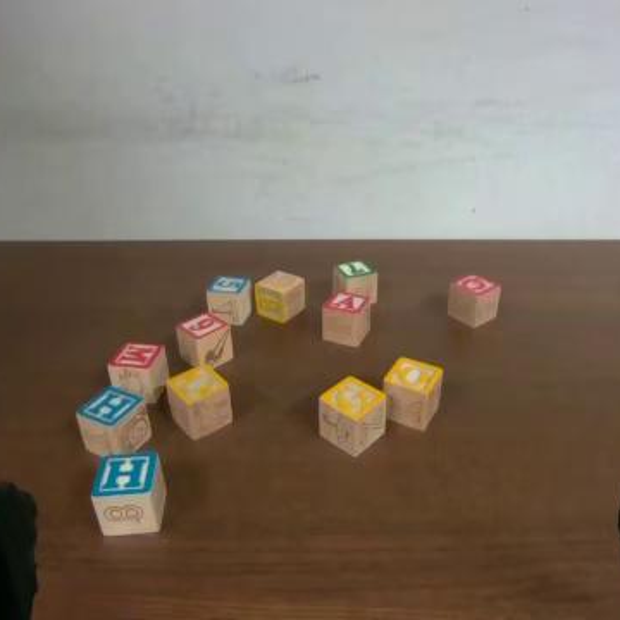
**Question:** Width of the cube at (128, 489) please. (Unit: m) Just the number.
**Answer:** 0.036

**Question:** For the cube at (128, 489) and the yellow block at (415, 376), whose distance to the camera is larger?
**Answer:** yellow block

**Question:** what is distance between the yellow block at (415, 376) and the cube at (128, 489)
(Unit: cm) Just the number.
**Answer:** 18.2

